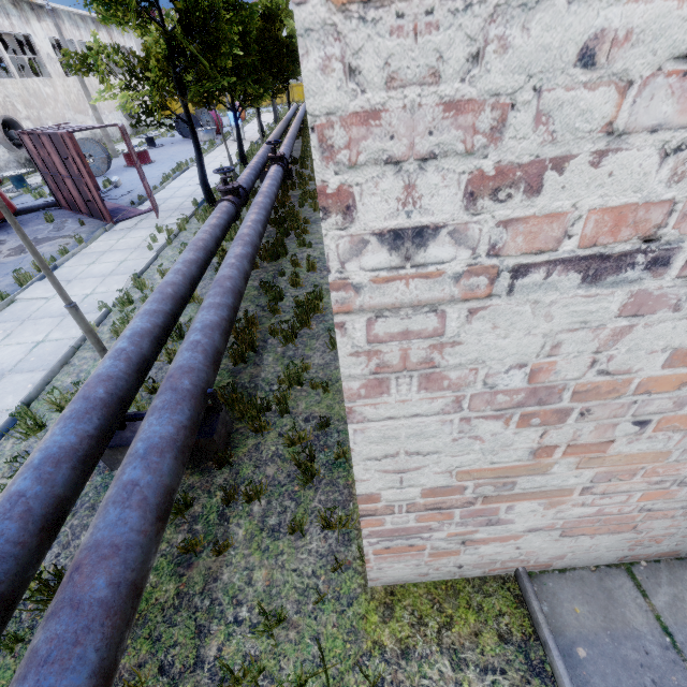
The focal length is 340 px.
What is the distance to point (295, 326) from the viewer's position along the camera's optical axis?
6.47 metres

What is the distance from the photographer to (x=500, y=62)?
35.6 inches

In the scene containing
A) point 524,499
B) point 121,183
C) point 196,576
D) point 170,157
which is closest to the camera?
point 524,499

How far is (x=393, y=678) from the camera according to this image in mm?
2857

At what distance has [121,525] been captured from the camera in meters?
2.78

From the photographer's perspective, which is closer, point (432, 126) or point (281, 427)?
point (432, 126)

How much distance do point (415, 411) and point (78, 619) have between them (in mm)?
2670

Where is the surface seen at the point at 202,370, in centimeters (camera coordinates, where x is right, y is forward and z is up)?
(-178, 432, -34)

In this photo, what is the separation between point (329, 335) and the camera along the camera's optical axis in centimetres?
662

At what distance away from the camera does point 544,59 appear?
35.6 inches

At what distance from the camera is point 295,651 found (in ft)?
10.0

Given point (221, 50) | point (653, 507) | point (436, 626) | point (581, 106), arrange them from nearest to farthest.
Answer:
1. point (581, 106)
2. point (653, 507)
3. point (436, 626)
4. point (221, 50)

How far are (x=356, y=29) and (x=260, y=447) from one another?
465 centimetres

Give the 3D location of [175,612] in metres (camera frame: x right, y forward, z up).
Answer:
(-1.64, 3.36, -2.63)

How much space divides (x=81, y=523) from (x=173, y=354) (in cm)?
313

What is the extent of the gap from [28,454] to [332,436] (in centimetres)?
400

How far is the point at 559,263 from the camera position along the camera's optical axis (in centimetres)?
128

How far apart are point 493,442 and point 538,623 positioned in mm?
2233

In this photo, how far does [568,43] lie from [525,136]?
21 cm

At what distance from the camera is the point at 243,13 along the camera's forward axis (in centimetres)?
938

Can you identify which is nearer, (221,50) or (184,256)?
(184,256)

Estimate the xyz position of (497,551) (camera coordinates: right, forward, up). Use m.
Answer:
(1.34, 2.99, -1.81)

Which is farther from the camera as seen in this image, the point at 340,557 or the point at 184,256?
the point at 184,256
